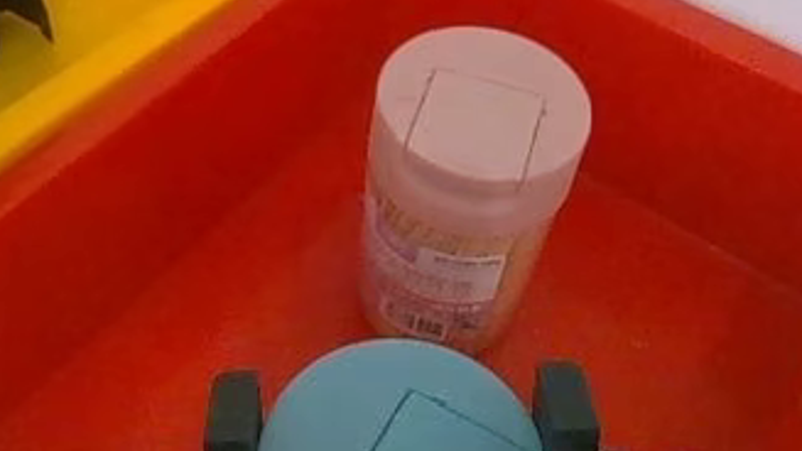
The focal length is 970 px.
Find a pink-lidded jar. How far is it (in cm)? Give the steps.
Position in the image: (484, 111)
Opposite edges: (368, 166), (559, 208)
Size in pixels = √((559 - 368)² + (208 - 166)²) = 196 px
Actual size ≈ 4.5 cm
Distance = focal length × actual size / size in pixels = 970 × 4.5 / 196 = 22.3 cm
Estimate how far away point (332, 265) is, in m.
0.281
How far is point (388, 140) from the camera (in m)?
0.213
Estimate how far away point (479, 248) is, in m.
0.222
